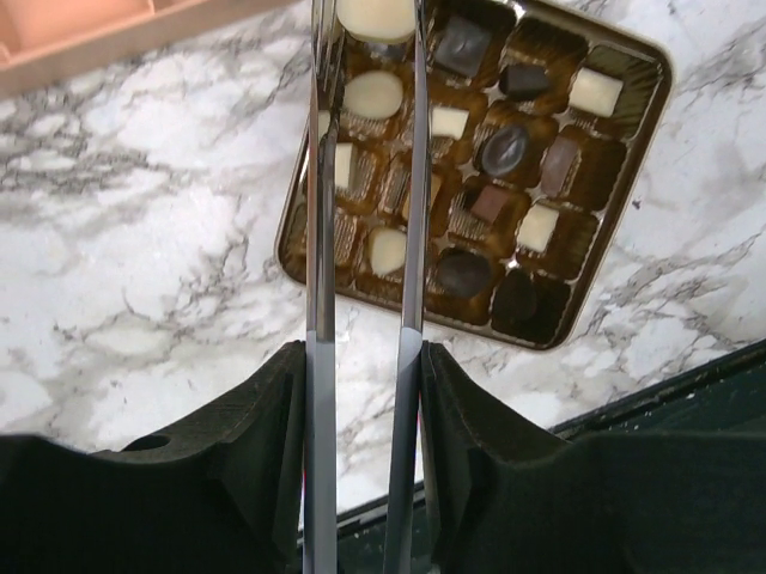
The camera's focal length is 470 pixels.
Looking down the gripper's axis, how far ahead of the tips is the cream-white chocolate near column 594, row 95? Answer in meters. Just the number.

0.195

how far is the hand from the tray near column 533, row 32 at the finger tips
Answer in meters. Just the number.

0.209

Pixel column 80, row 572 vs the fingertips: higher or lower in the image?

lower

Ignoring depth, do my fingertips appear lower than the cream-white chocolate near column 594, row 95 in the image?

yes

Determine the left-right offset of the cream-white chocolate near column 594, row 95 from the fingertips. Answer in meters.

right: 0.134

